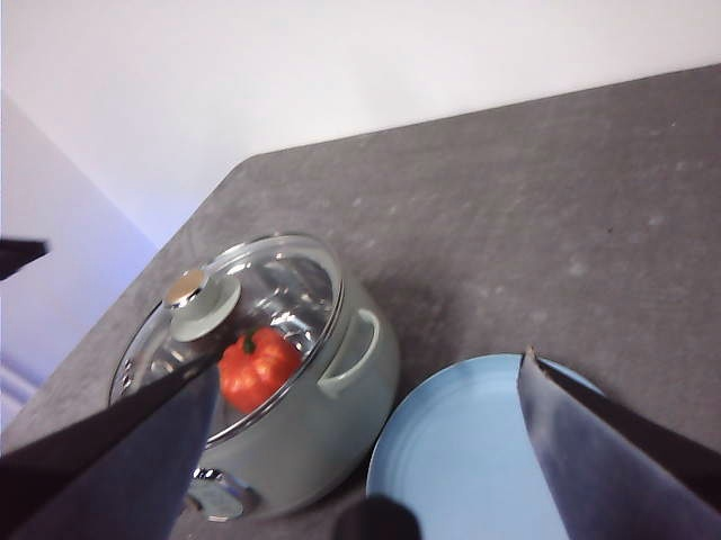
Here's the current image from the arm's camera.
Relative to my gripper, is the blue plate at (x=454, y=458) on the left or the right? right
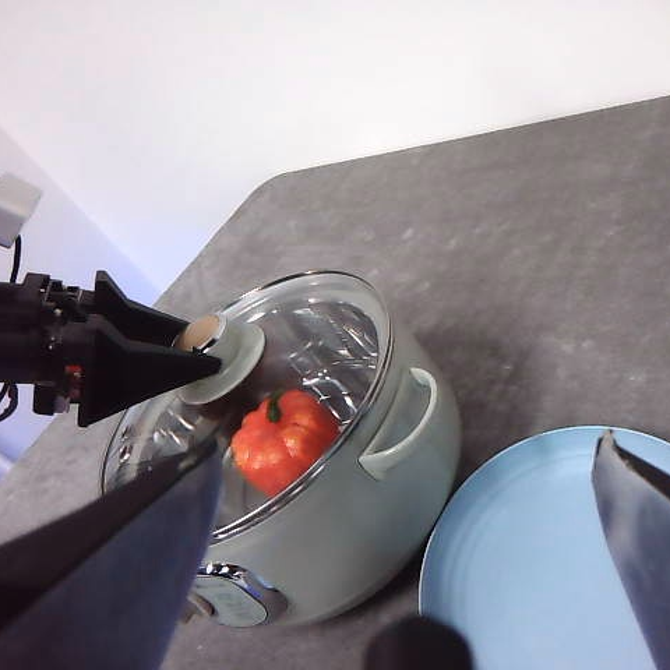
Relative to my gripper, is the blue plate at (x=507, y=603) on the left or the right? right
